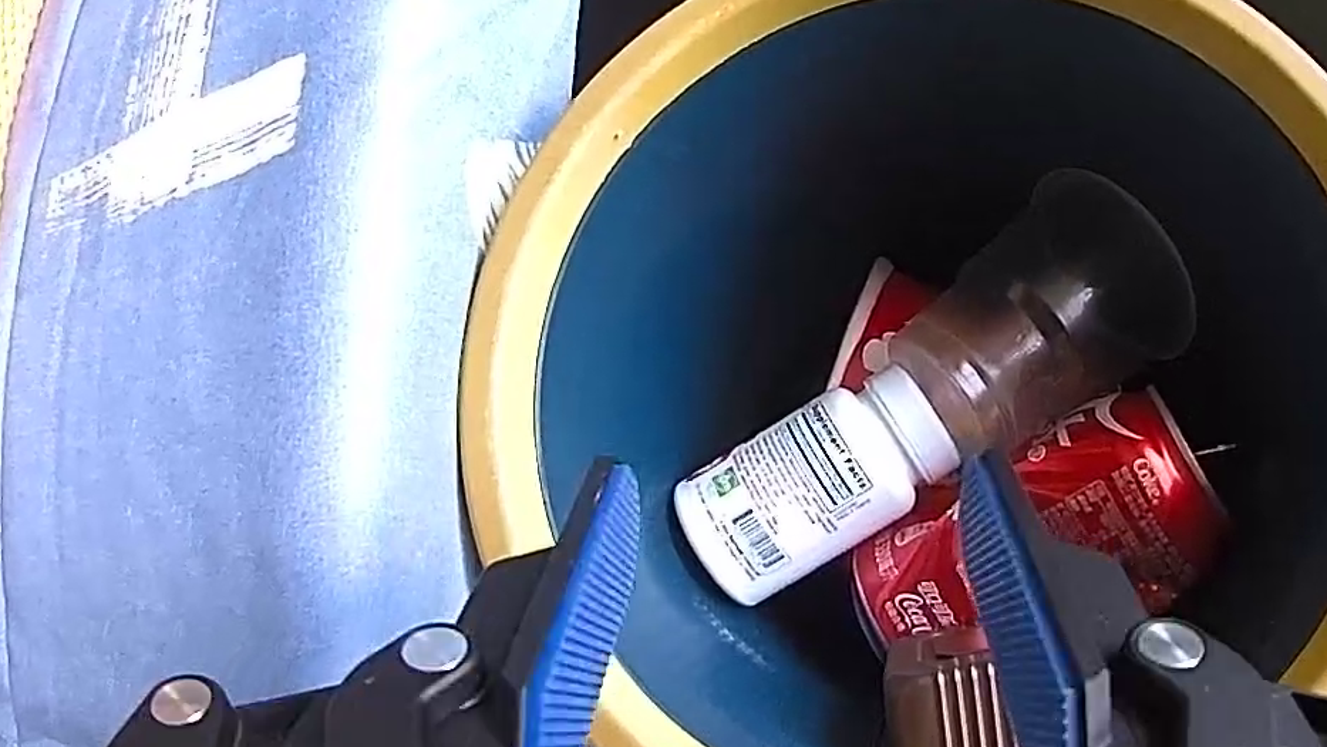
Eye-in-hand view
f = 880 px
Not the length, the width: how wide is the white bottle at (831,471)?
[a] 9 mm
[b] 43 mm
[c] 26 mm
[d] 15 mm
[b]
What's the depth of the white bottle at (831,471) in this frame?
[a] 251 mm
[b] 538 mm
[a]
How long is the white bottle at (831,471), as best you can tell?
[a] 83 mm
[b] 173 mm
[a]
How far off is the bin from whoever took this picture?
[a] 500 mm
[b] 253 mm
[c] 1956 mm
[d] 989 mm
[b]
